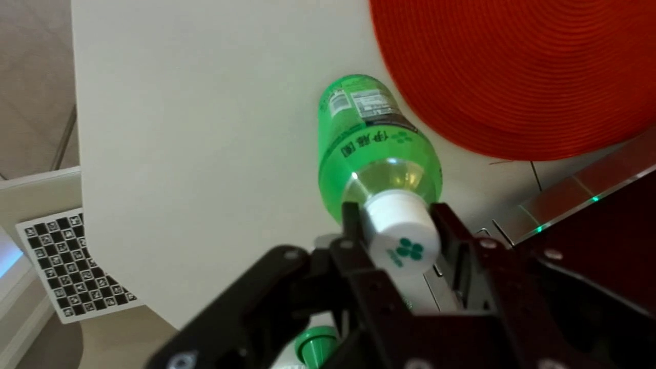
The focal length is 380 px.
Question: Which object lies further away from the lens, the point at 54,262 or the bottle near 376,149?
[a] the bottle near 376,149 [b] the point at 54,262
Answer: b

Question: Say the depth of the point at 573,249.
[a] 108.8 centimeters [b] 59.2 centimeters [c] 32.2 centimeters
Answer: c

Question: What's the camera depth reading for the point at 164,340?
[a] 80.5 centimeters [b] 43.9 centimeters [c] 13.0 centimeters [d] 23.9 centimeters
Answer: a

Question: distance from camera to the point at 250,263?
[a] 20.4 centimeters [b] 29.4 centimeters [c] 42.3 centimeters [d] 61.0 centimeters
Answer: c

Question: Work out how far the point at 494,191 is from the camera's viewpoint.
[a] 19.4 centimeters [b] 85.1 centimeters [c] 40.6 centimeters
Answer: c

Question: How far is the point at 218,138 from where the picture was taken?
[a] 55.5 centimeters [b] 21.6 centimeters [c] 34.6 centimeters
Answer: c

